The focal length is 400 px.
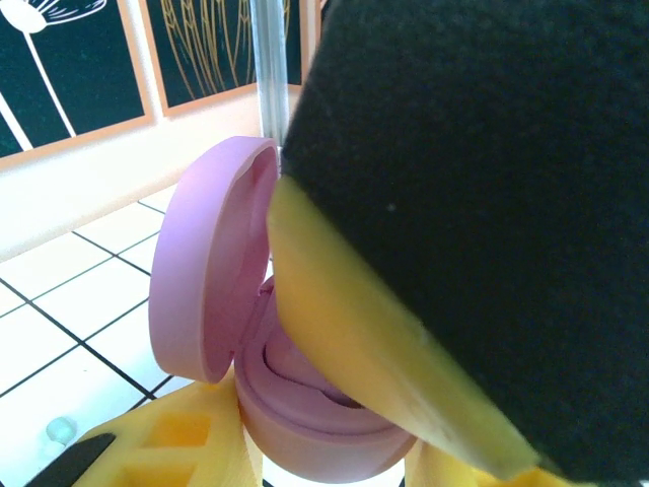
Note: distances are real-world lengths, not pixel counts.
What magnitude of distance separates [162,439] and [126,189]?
23.70 inches

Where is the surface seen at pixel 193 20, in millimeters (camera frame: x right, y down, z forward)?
(-197, -343, 606)

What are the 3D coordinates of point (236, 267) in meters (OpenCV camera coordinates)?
(-0.020, 0.005, 0.095)

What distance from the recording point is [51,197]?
508 mm

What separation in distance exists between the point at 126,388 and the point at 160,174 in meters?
0.396

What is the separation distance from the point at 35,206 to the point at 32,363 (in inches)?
9.24

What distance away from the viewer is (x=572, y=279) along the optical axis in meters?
0.028

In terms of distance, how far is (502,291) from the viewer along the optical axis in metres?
0.030

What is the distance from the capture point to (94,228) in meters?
0.534

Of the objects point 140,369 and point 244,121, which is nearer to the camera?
point 140,369

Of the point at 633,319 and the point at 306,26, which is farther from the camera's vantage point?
the point at 306,26

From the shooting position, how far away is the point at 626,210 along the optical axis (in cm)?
2.6

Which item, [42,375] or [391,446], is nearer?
[391,446]

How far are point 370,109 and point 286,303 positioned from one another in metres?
0.030

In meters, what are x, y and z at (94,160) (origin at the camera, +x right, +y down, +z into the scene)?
(-0.310, -0.115, 0.541)

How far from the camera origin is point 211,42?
64.4 centimetres

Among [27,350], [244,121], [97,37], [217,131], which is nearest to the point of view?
[27,350]

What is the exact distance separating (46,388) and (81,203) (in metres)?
0.294

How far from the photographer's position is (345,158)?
31mm

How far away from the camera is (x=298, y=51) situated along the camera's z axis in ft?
2.381

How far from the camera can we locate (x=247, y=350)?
0.248 ft

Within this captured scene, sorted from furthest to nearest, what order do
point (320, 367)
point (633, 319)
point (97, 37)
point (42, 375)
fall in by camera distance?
point (97, 37)
point (42, 375)
point (320, 367)
point (633, 319)

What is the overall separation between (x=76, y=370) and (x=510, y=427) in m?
0.396
